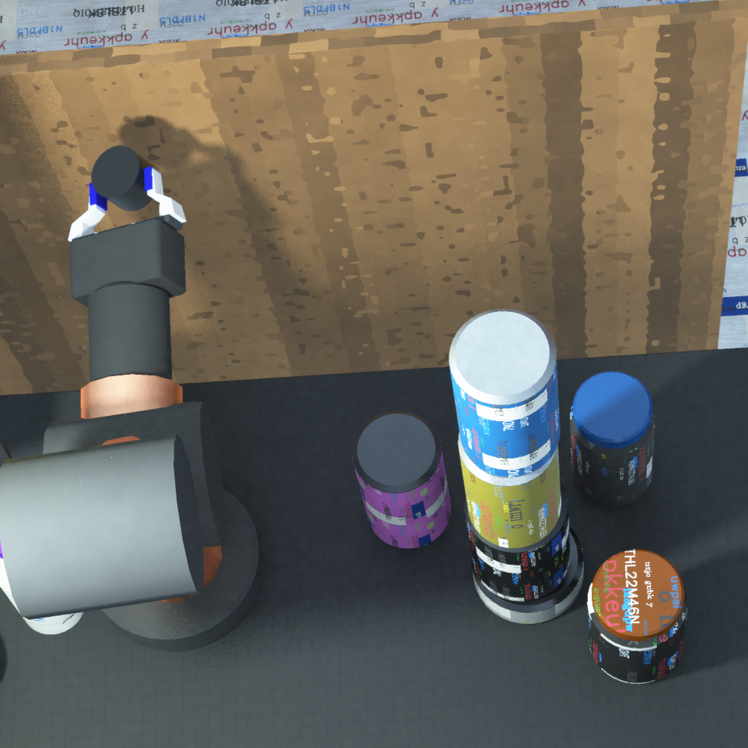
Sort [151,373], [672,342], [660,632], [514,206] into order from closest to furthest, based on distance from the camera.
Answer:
[660,632]
[151,373]
[514,206]
[672,342]

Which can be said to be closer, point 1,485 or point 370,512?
point 1,485

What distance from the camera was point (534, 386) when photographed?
1.35 metres

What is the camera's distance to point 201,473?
1.53 m

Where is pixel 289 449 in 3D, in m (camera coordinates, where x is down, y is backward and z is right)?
(0.060, -1.771, -0.068)

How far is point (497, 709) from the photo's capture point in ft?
5.45

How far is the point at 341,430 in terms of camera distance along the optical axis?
1774mm

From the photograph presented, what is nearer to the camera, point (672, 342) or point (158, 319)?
point (158, 319)

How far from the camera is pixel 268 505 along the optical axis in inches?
68.97

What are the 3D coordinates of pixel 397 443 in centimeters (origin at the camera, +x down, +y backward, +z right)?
(5.1, -163.1, 1.7)

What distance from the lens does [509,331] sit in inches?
53.65

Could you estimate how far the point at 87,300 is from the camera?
173.4 centimetres

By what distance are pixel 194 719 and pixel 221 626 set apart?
0.07 meters

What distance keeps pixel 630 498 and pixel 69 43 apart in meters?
1.25

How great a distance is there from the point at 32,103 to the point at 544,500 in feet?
1.92

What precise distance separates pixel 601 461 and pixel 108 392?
0.37m

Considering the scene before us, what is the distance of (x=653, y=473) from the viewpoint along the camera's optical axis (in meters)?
1.73
